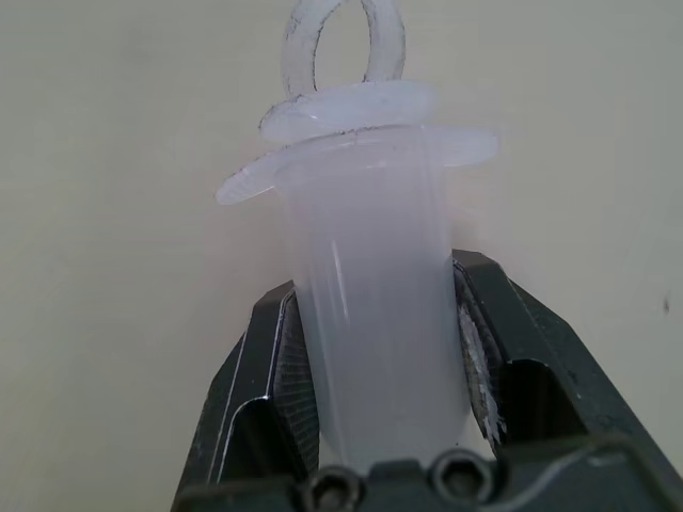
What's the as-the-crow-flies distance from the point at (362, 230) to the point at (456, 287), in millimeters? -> about 21 mm
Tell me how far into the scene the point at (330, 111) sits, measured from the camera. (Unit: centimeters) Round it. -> about 7 cm
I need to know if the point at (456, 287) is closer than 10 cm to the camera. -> yep
